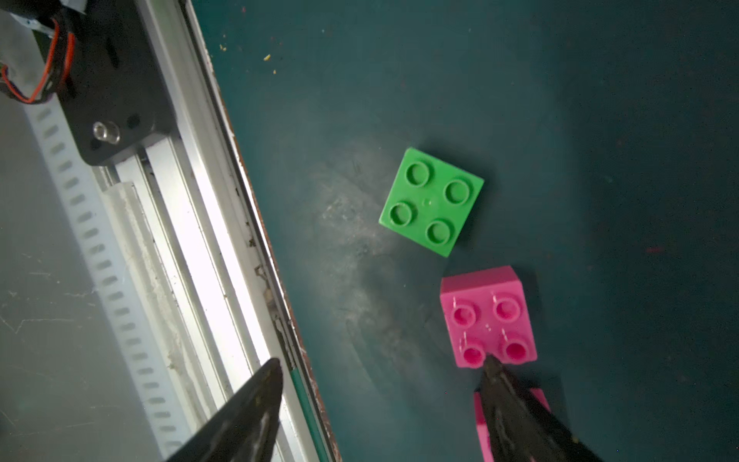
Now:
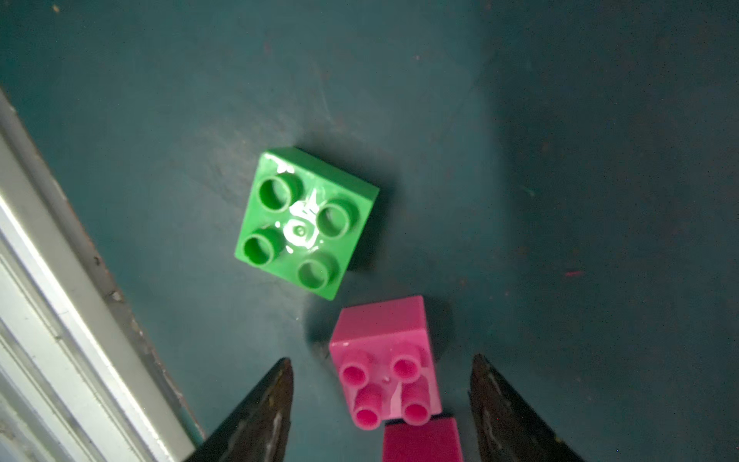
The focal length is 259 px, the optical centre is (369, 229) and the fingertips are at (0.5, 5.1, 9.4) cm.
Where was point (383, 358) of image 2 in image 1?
[485, 306]
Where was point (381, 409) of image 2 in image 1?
[485, 348]
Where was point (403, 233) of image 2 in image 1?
[497, 216]
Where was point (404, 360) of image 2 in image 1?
[506, 302]
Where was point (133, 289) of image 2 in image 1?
[284, 258]
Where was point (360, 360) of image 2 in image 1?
[467, 304]
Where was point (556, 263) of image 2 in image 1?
[637, 240]
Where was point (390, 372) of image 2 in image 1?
[493, 315]
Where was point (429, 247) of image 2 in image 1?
[519, 227]
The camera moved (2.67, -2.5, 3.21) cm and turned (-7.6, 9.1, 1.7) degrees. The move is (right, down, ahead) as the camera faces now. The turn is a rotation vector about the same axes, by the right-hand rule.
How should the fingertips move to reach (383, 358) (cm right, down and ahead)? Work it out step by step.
Same point in image 1: (485, 306)
Lens distortion: small
Without the rotation = (485, 306) rotated by (7.6, -9.1, -1.7) degrees = (438, 264)
Parallax in y = 264 - 358 = -94 px
Pixels from centre = 264 - 229 = 35 px
Depth = (focal length × move down - pixels from centre × move ahead) / parallax = (259 × (-2.5) - 35 × 3.21) / (-94) = (-647.5 - 112.35) / (-94) = -759.85 / (-94) = 8.1 cm
Right of the camera ≈ 0.4 cm
Down from the camera ≈ 3.7 cm
From the fingertips = (right, down, depth) - fingertips = (0.4, 3.7, 8.1) - (0.5, 5.1, 9.4) = (-0.1, -1.4, -1.3) cm
Between the fingers? no
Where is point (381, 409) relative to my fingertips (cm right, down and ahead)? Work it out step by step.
Same point in image 1: (485, 348)
Lens distortion: small
Without the rotation = (485, 348) rotated by (7.6, -9.1, -1.7) degrees = (437, 301)
Parallax in y = 301 - 409 = -108 px
Pixels from centre = 301 - 229 = 72 px
Depth = (focal length × move down - pixels from centre × move ahead) / parallax = (259 × (-2.5) - 72 × 3.21) / (-108) = (-647.5 - 231.12) / (-108) = -878.62 / (-108) = 8.1 cm
Right of the camera ≈ 0.4 cm
Down from the camera ≈ 5.3 cm
From the fingertips = (right, down, depth) - fingertips = (0.4, 5.3, 8.1) - (0.5, 5.1, 9.4) = (-0.1, 0.2, -1.3) cm
Between the fingers? yes
